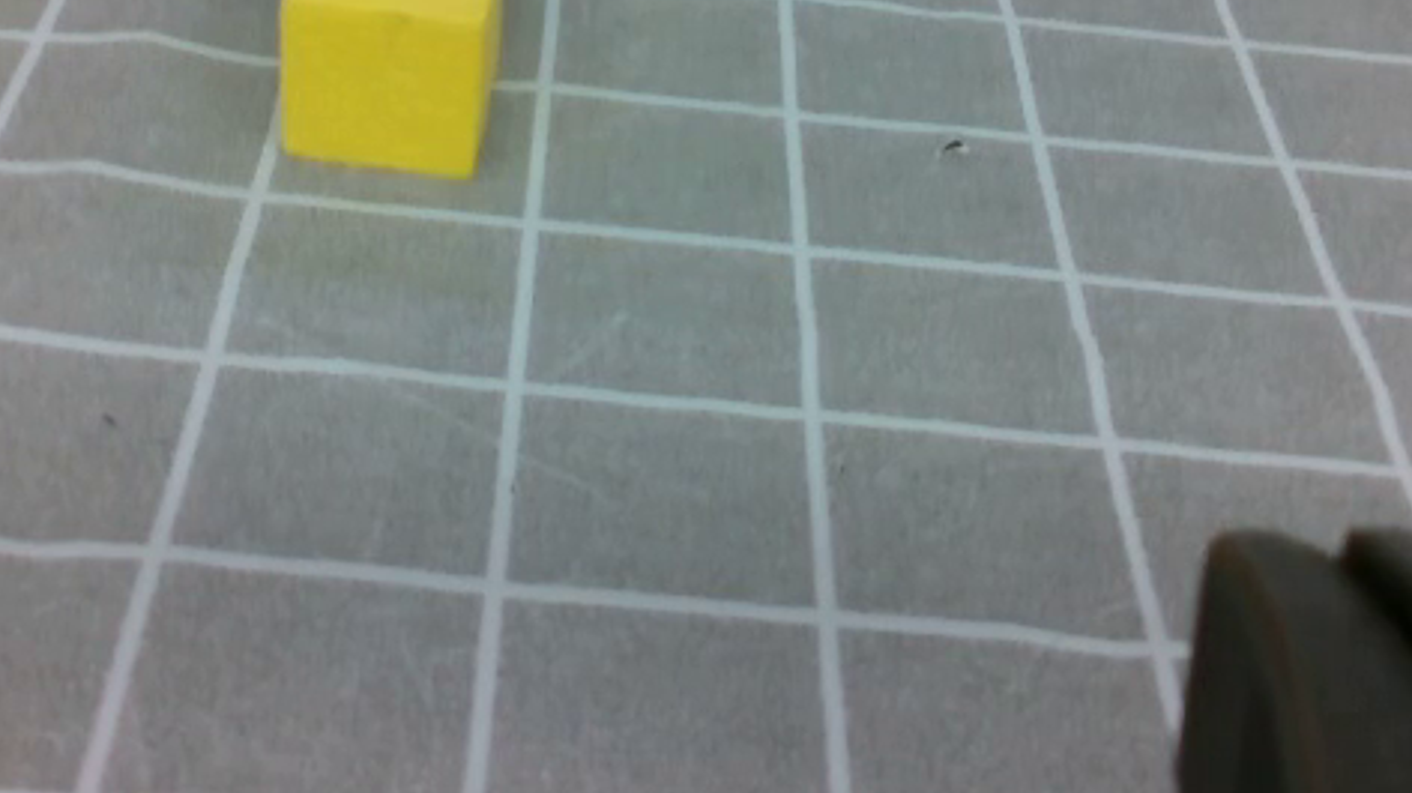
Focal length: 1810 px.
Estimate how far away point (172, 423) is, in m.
0.283
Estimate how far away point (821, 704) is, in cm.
25.8
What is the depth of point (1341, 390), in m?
0.319
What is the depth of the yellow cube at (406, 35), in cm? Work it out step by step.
Actual size ~ 3.8 cm
Opposite edges: (282, 19), (499, 48)
Size in pixels = sqrt((499 - 282)**2 + (48 - 19)**2) = 219 px
Distance = focal length * actual size / size in pixels = 1810 * 3.8 / 219 = 31.4 cm
